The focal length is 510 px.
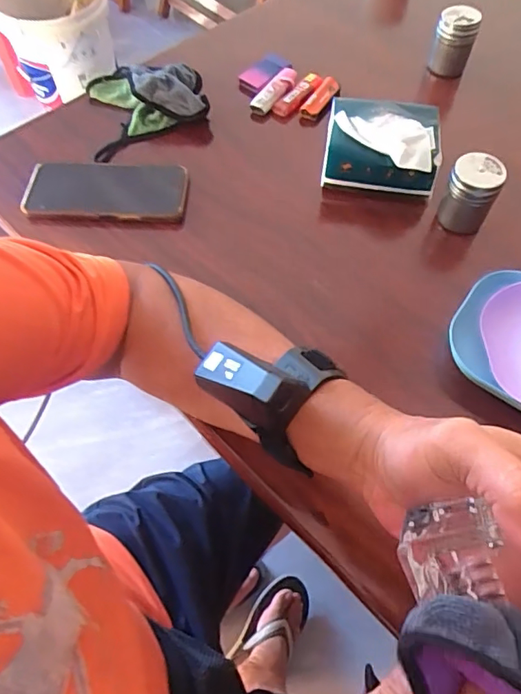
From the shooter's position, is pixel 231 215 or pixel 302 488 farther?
pixel 231 215

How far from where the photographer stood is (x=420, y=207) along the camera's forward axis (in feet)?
1.82

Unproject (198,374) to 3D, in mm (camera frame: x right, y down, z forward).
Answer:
(-38, 17, 317)

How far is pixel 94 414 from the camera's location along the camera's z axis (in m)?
1.22

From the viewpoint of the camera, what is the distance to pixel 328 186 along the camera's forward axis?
1.828 feet

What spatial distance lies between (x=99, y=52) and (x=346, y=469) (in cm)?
148.3

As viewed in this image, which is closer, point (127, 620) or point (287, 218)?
point (127, 620)

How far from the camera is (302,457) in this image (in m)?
0.32

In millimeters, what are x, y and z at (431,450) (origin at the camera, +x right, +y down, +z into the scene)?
(80, 48, 235)

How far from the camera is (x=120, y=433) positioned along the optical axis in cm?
120.8

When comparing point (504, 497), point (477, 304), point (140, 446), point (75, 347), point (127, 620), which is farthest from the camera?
point (140, 446)

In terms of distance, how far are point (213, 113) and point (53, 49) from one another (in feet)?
3.35

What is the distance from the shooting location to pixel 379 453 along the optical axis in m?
0.28

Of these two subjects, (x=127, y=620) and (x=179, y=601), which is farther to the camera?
(x=179, y=601)

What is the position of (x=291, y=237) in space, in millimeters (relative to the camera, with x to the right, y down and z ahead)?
(34, -117, 536)

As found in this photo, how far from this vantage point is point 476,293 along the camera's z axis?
46.3cm

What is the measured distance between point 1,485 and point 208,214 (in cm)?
35.0

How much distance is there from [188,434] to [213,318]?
867mm

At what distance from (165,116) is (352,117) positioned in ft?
0.74

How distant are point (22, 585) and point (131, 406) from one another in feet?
3.10

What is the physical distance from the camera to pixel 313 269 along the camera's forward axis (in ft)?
1.69

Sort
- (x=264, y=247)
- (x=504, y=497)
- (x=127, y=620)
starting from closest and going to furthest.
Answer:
(x=504, y=497)
(x=127, y=620)
(x=264, y=247)

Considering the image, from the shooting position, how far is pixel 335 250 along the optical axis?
53.4cm
